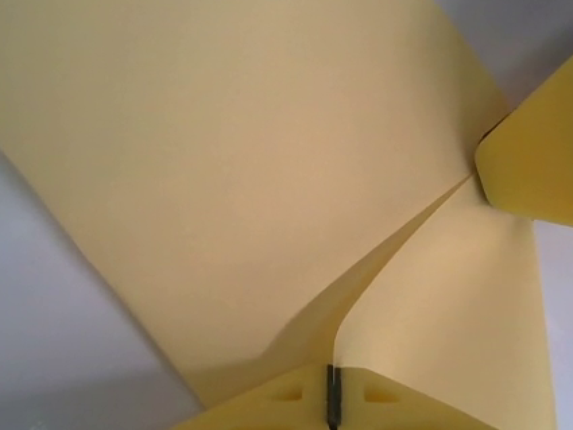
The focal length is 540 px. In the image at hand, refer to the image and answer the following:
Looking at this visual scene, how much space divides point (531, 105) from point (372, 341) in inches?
2.10

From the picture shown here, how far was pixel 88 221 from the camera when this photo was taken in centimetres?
9.5

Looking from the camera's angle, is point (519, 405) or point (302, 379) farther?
point (519, 405)

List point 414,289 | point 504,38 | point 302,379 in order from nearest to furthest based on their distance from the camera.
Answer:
1. point 302,379
2. point 414,289
3. point 504,38

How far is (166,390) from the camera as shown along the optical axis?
0.092 m

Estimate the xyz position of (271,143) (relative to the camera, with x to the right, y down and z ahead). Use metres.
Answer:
(-0.003, -0.014, 0.108)

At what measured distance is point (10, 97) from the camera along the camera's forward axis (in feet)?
0.318

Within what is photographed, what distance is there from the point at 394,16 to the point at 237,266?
0.231 feet

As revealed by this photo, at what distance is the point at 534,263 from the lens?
0.116 metres

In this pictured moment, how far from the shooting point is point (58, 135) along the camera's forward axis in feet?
0.320

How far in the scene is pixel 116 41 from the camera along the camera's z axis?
0.105 meters

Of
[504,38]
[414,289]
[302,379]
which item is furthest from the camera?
[504,38]

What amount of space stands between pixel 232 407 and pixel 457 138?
78 millimetres

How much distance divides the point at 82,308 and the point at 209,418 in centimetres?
3.2

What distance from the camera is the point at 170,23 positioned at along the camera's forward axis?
10.8cm

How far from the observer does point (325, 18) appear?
0.390ft

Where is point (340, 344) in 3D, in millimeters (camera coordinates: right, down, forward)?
(10, 24, 99)

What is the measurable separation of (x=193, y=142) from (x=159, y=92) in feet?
0.039

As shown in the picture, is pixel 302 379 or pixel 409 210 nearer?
pixel 302 379

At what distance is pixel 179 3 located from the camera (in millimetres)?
110

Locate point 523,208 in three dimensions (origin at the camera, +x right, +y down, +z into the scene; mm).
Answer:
(48, -1, 105)

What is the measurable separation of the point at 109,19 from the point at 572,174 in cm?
9.2
